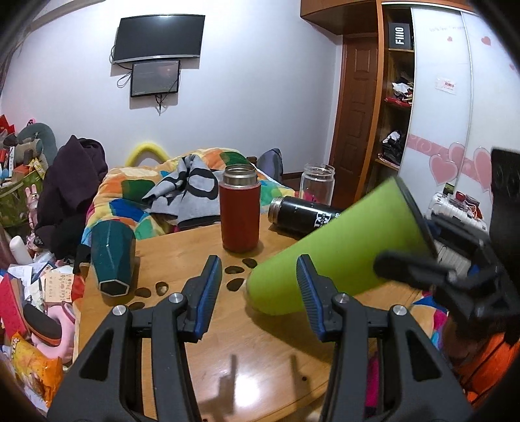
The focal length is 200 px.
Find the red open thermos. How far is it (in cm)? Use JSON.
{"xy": [240, 211], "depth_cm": 27.8}
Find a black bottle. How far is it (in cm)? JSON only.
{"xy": [302, 214], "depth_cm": 33.6}
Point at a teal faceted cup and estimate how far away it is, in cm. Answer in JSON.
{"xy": [112, 256], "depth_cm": 19.3}
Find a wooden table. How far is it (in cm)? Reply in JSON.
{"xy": [246, 350], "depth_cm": 16.4}
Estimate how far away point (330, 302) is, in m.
0.07
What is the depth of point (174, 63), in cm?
117.3
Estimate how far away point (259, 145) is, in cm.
203.4
